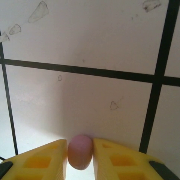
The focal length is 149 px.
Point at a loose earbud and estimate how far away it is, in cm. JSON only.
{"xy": [80, 152], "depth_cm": 8.5}
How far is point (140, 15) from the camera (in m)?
0.062
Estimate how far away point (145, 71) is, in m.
0.067
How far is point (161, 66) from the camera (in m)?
0.064
